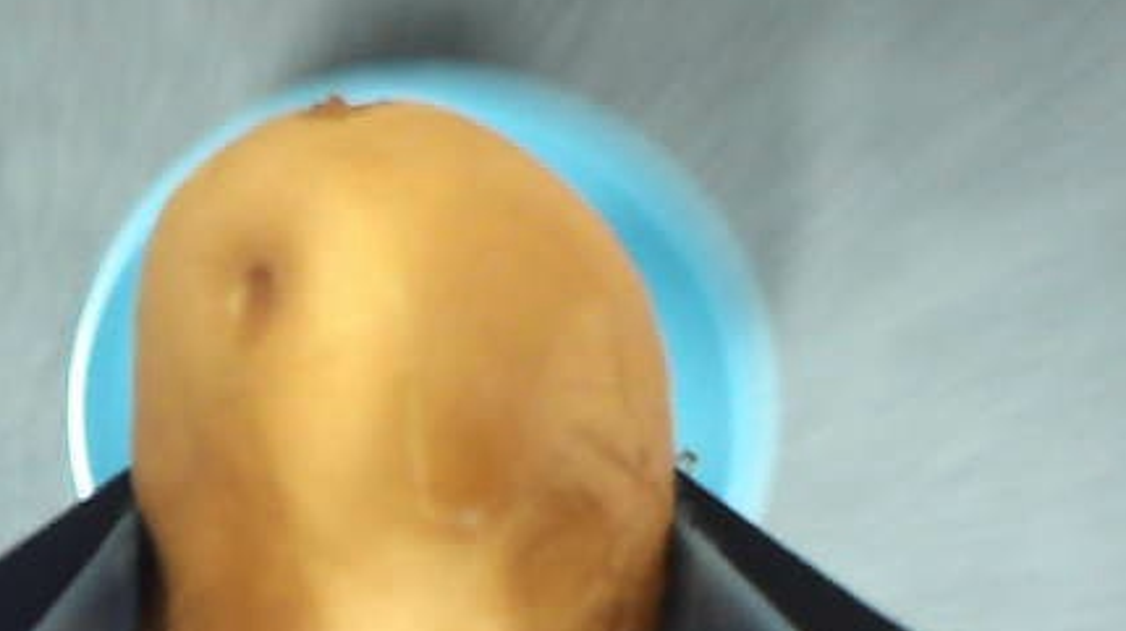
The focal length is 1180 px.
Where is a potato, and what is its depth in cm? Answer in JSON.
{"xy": [401, 454], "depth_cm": 9.4}
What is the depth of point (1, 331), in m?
0.255
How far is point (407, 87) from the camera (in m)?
0.252
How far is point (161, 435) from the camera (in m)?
0.105
